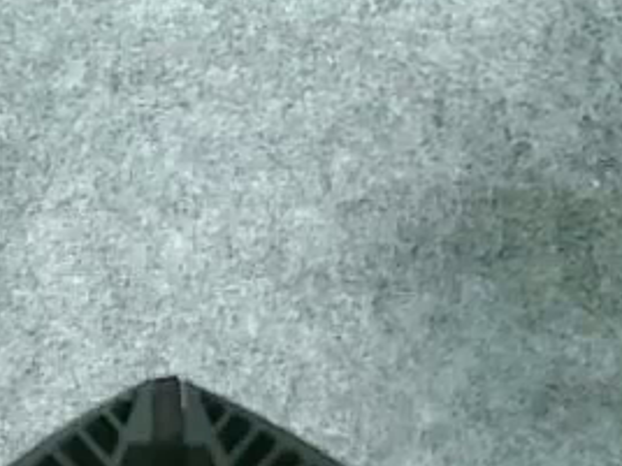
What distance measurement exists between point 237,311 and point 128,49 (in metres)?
0.067

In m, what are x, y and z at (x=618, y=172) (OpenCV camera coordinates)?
(0.064, -0.013, 0.223)

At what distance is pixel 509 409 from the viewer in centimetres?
21.8

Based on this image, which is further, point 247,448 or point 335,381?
point 335,381

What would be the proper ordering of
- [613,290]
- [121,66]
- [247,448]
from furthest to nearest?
[121,66]
[613,290]
[247,448]

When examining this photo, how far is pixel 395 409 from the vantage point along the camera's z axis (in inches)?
8.67

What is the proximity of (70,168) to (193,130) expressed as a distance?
30 mm

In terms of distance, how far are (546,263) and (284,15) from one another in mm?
80

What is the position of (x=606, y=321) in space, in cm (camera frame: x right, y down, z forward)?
(6.0, 1.8, 21.9)

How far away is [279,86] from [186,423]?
12.5cm

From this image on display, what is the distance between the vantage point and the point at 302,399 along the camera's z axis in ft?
0.731

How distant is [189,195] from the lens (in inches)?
9.16

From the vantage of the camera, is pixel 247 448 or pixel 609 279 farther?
pixel 609 279

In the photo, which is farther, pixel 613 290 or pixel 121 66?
pixel 121 66

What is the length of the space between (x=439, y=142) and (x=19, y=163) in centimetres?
9.5

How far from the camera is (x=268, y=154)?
0.233 meters

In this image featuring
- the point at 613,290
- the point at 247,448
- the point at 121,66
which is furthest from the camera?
the point at 121,66

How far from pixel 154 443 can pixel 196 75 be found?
0.439 feet

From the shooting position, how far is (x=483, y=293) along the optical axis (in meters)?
0.222

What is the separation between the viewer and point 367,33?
0.235 meters

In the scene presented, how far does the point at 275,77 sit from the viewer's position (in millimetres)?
236

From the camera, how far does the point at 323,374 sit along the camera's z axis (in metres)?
0.223

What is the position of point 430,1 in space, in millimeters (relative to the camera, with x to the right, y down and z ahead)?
(26, -52, 235)
